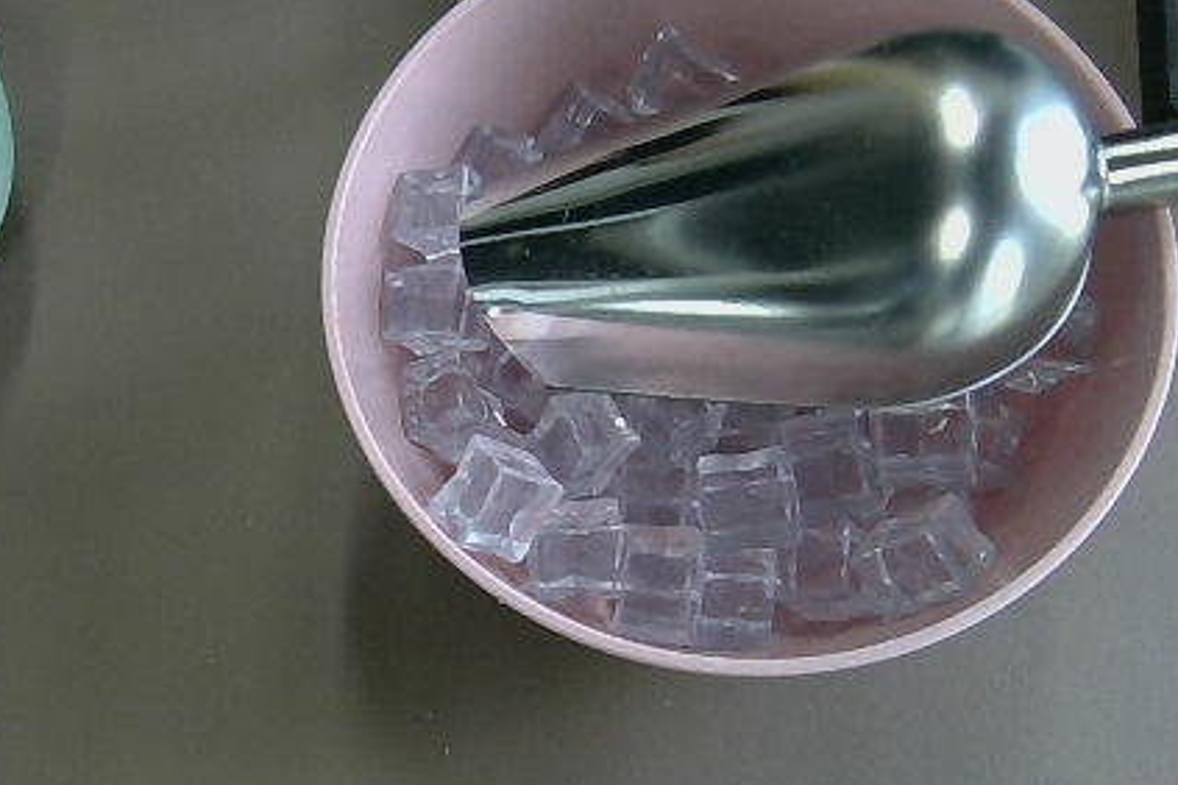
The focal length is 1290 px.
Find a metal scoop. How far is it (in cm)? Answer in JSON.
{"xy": [870, 232], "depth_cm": 28.8}
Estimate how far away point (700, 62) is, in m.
0.35
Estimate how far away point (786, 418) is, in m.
0.33
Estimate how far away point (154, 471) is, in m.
0.40
